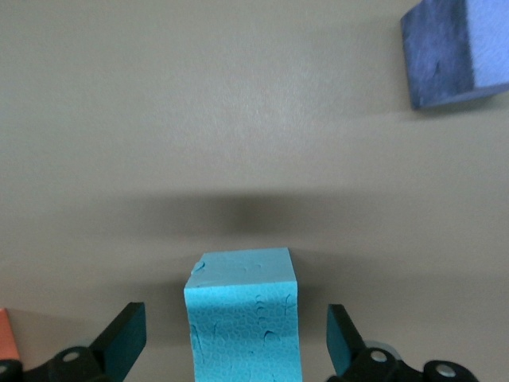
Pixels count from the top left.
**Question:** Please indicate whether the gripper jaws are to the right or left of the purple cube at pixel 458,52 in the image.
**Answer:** left

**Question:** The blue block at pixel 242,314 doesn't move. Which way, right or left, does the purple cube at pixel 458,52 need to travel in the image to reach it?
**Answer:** left

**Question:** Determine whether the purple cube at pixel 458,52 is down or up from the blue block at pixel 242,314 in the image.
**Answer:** up

